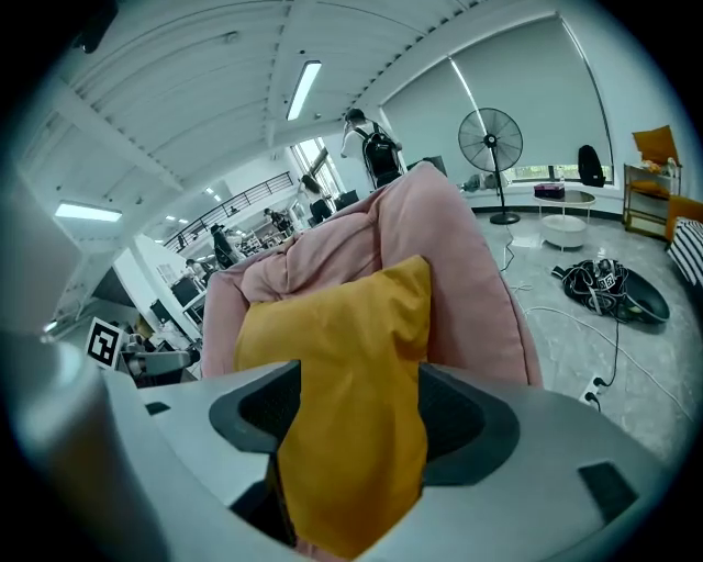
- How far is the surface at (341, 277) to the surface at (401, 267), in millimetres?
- 124 mm
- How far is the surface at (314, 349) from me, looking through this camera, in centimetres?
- 16.5 cm
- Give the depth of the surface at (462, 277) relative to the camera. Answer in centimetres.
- 14.4 cm
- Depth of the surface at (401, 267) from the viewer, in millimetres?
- 184 mm
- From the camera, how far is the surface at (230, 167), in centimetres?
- 237.7 cm
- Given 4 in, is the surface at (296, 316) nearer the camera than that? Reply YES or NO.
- NO
